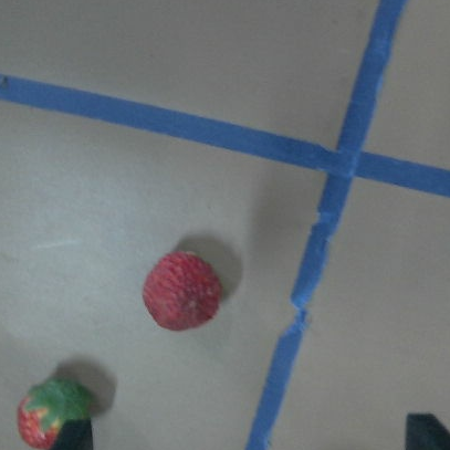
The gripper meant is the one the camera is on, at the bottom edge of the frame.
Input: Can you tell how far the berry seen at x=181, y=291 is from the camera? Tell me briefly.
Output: Around 19.2 cm.
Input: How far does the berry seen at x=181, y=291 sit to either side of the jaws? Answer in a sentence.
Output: It comes to 2.2 cm to the left.
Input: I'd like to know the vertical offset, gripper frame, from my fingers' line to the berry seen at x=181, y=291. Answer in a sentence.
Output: Moving 3.7 cm up aligns it.
